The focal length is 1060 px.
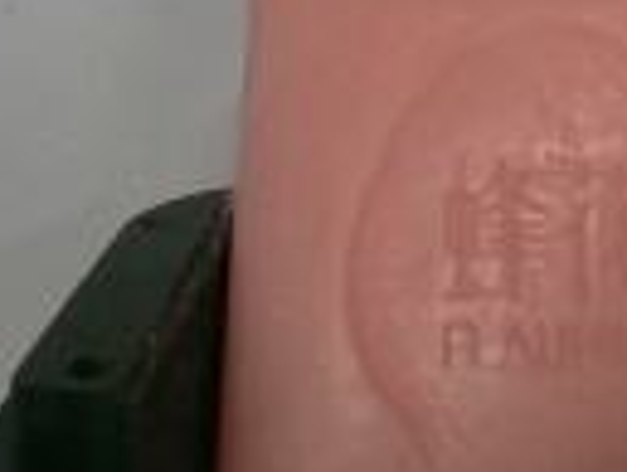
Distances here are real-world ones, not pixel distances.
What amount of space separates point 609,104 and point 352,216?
0.02m

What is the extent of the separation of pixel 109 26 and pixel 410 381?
0.07m

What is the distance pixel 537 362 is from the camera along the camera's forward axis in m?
0.08

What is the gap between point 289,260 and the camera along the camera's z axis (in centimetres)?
8.2

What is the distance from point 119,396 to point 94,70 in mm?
62

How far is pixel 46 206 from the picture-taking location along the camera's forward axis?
0.385 feet

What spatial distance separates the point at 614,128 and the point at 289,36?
0.090 ft

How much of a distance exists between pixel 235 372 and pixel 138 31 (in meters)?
0.06

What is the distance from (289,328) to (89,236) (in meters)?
0.04

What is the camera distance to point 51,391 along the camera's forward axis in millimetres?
69

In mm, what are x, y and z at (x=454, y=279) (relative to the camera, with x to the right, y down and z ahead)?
(11, 3, 79)

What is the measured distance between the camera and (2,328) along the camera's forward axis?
0.371 ft

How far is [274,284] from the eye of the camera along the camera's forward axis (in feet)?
0.27

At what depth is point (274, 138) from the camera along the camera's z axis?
0.09 metres

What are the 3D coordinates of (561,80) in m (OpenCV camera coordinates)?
(0.020, -0.012, 0.083)

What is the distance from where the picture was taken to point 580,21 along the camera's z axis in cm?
8.5

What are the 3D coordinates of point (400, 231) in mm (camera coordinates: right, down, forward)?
(7, 0, 80)

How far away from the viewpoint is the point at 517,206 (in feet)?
0.26
